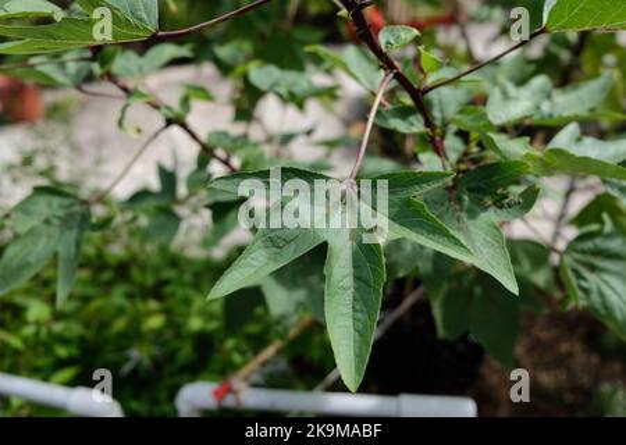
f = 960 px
The distance from the plant stem located at column 177, row 123 to the white pvc pipe located at column 323, row 402 is 24 centimetres.
Of pixel column 137, row 355 and the white pvc pipe located at column 323, row 402, the one in front from the camera's view is the white pvc pipe located at column 323, row 402.
The photo places pixel column 295, row 296 at a depth of 72 centimetres.
The plant stem located at column 177, row 123 sits 69 centimetres from the camera.
Pixel column 274, row 371 is at a depth of 92 centimetres.
